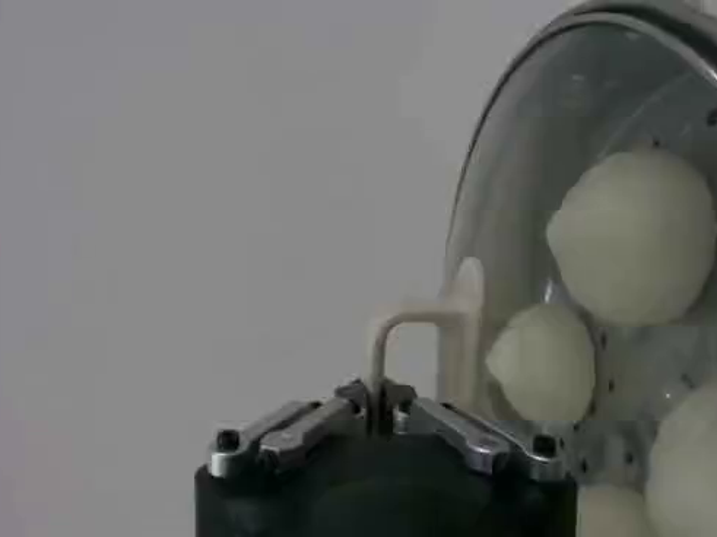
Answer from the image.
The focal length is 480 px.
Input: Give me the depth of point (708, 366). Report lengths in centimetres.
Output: 19.4
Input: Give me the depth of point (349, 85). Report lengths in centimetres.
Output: 43.0
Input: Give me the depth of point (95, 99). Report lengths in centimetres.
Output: 42.6
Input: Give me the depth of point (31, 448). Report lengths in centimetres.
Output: 47.8
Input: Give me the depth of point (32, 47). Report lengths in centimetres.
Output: 41.8
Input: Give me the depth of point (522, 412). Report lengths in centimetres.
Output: 29.1
